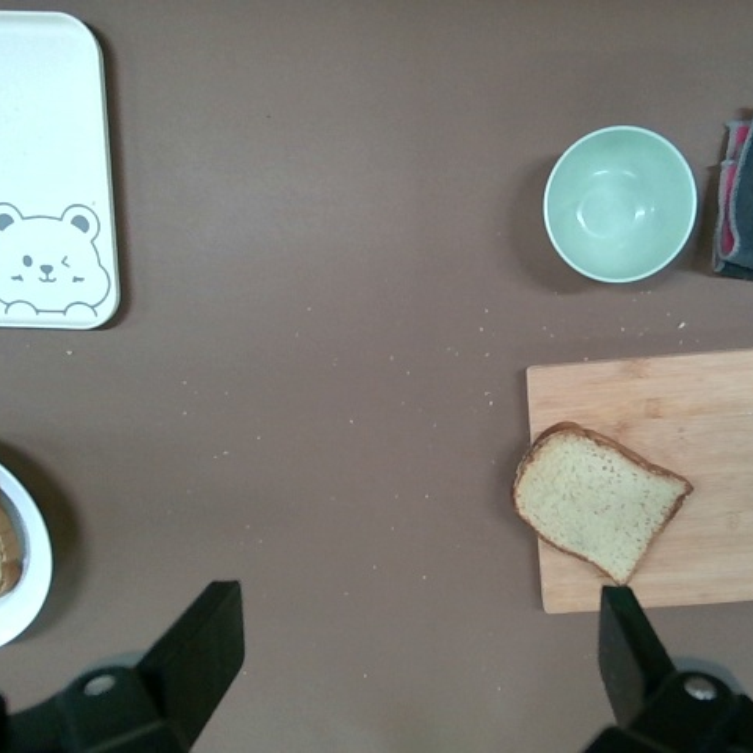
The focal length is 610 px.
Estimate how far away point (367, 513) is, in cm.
58.4
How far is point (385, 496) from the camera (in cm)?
58.0
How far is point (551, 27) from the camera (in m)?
0.507
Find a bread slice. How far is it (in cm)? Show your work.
Location: (590, 494)
Endpoints: (524, 457), (657, 534)
Span in the image = √((657 − 524)² + (534 − 457)²) = 154 px
True span ≈ 14.0 cm
Distance from the camera = focal length × true span / span in the image = 610 × 14.0 / 154 = 55.5 cm
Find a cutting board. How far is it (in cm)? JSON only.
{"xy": [687, 411], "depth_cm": 54.2}
